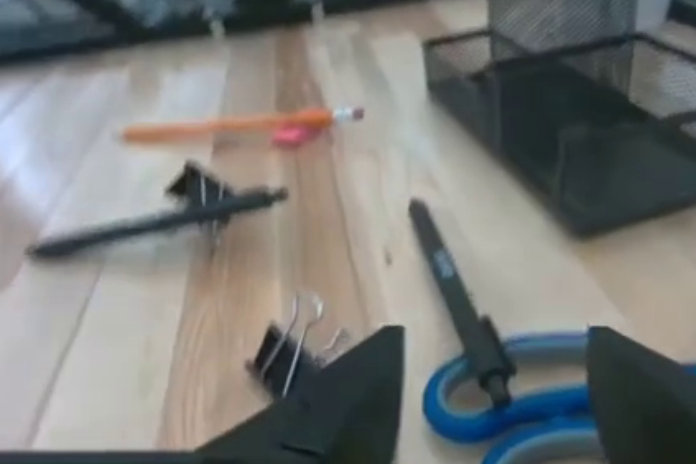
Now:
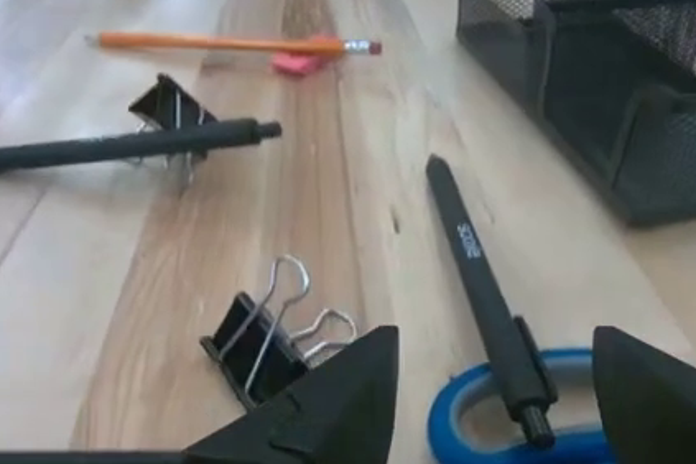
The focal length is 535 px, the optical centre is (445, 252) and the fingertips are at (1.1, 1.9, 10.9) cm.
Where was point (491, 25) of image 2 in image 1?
[453, 81]
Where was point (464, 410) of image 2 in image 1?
[451, 390]
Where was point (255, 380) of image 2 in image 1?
[289, 389]
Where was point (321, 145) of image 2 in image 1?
[321, 201]
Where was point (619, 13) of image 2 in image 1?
[562, 59]
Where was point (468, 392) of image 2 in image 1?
[451, 376]
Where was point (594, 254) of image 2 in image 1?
[550, 263]
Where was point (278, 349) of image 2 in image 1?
[305, 364]
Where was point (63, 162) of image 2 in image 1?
[114, 241]
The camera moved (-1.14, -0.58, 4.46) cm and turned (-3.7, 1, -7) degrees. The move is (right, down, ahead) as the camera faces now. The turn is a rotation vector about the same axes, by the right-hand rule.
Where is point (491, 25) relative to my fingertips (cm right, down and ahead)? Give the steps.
Match in image 1: (453, 81)
Lens distortion: small
Corrected for the turn = (453, 81) rotated by (3.7, -1, 7) degrees = (467, 44)
Shift in x = 467 - 491 = -24 px
Pixels from centre = 467 - 445 = 22 px
Depth = (focal length * move right - pixels from centre * move ahead) / shift = (535 * (-1.14) - 22 * 4.46) / (-24) = (-609.9 - 98.12) / (-24) = -708.02 / (-24) = 29.5 cm
Right of the camera = (x - centre x) * depth / focal length = (491 - 445) * 29.5 / 535 = 2.5 cm
Down from the camera = (y - centre y) * depth / focal length = (25 - 252) * 29.5 / 535 = -12.5 cm
Offset = (right, down, depth) - fingertips = (2.5, -12.5, 29.5) - (1.1, 1.9, 10.9) = (1.4, -14.4, 18.6) cm
If I closed now, would that point be between the fingertips? no
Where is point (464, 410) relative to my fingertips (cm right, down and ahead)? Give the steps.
Match in image 1: (451, 390)
Lens distortion: small
Corrected for the turn = (451, 390) rotated by (3.7, -1, 7) degrees = (427, 353)
Shift in y = 353 - 410 = -57 px
Pixels from centre = 353 - 252 = 101 px
Depth = (focal length * move down - pixels from centre * move ahead) / shift = (535 * (-0.58) - 101 * 4.46) / (-57) = (-310.3 - 450.46) / (-57) = -760.76 / (-57) = 13.3 cm
Right of the camera = (x - centre x) * depth / focal length = (464 - 445) * 13.3 / 535 = 0.5 cm
Down from the camera = (y - centre y) * depth / focal length = (410 - 252) * 13.3 / 535 = 3.9 cm
Offset = (right, down, depth) - fingertips = (0.5, 3.9, 13.3) - (1.1, 1.9, 10.9) = (-0.6, 2.0, 2.4) cm
If I closed now, would that point be between the fingertips? no
